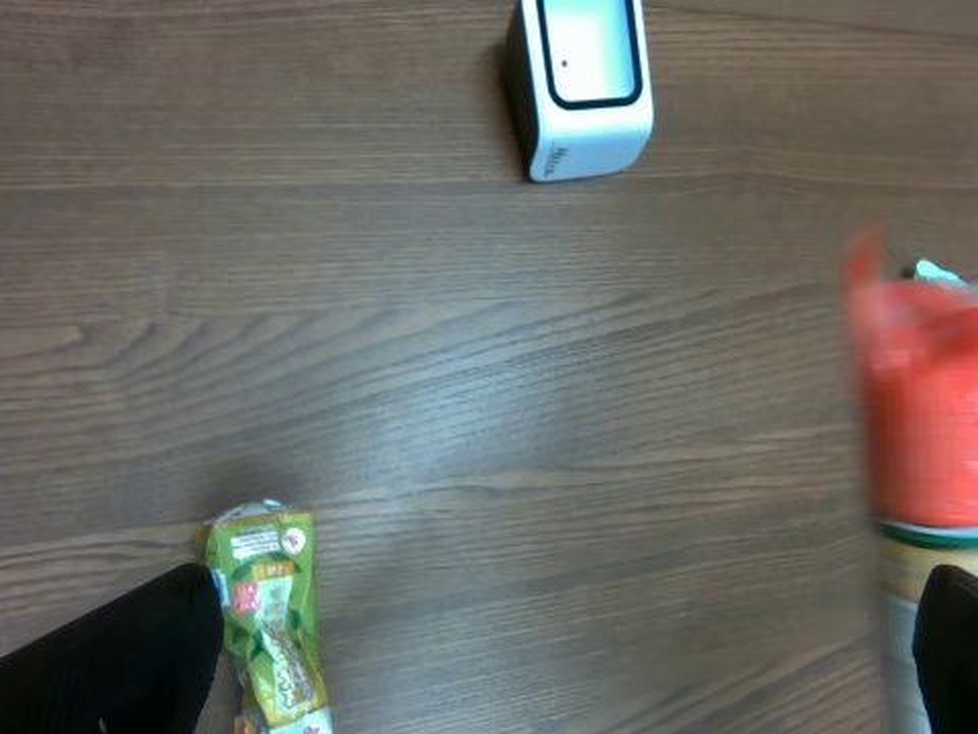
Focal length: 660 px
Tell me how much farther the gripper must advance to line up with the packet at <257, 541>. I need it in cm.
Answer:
20.6
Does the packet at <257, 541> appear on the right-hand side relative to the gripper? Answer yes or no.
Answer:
No.
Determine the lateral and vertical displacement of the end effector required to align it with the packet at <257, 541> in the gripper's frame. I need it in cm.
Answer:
left 16.1; down 16.7
